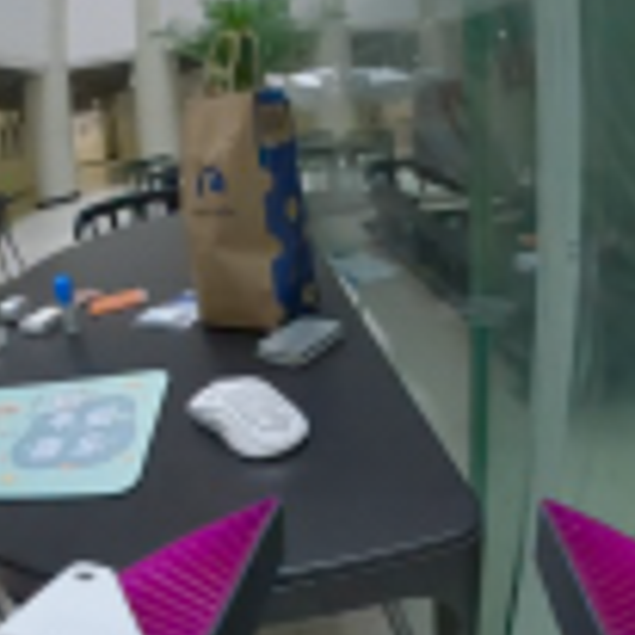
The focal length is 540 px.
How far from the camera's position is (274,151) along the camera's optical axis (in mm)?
600

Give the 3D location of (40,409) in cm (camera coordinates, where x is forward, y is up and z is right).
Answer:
(52.8, -9.9, -30.8)

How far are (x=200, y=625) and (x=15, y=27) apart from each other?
324.72 inches

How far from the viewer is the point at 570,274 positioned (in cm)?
26.1

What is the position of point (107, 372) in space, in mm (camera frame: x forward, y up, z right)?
(600, -64, -249)

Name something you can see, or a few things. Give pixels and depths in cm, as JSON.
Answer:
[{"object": "dark table", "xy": [305, 520], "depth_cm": 34.7}, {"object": "light blue-green mouse mat", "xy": [46, 434], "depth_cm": 47.7}, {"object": "brown paper bag", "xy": [231, 237], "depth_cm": 64.0}, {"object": "blue bottle", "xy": [64, 299], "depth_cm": 73.7}, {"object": "white mouse", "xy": [249, 416], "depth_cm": 44.6}]

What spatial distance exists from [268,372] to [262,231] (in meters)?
0.174

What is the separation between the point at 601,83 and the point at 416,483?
0.938 ft

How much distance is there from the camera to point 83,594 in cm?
9.7

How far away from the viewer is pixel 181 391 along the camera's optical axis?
0.542 meters

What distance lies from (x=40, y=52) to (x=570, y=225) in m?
8.397

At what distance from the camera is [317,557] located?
314 millimetres

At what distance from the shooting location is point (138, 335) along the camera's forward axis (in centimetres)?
69.8

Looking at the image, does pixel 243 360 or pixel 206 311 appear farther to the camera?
pixel 206 311

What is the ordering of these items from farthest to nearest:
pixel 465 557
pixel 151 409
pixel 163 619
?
pixel 151 409, pixel 465 557, pixel 163 619

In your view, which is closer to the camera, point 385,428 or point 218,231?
point 385,428

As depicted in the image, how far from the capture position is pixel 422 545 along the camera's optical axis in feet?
1.041

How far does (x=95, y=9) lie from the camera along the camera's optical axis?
22.524ft
